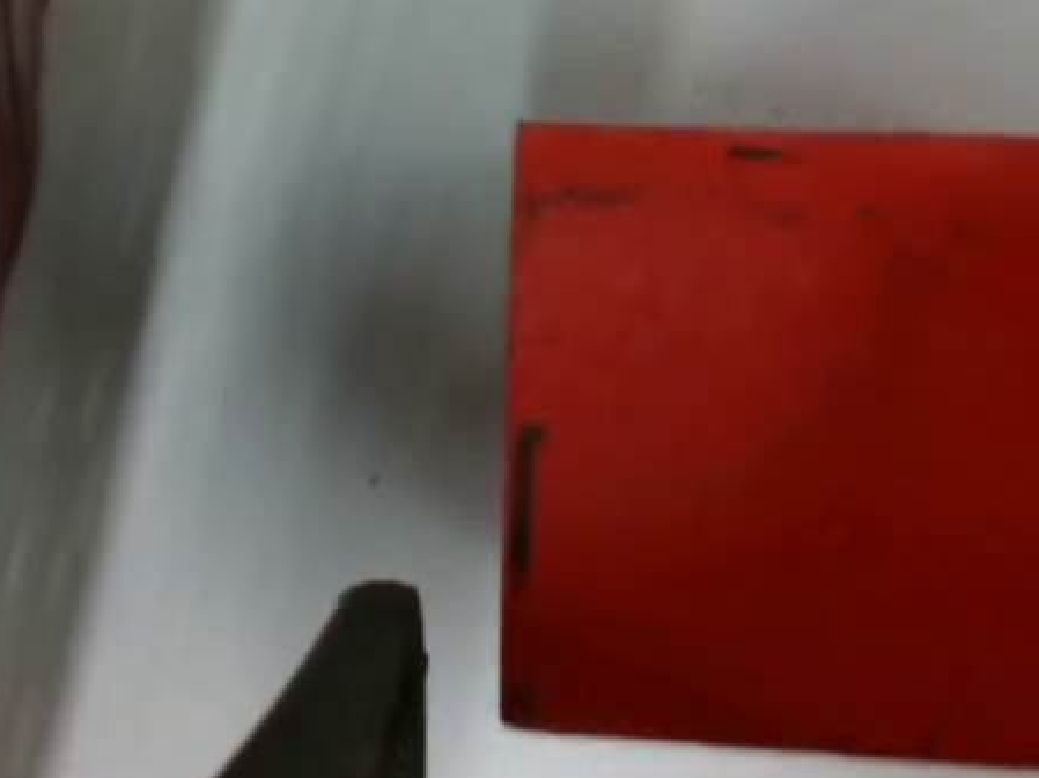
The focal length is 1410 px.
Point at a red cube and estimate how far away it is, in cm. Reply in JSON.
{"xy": [834, 443], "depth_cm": 11.2}
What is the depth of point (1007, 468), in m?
0.109
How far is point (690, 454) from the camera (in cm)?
11.3
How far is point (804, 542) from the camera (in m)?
0.112
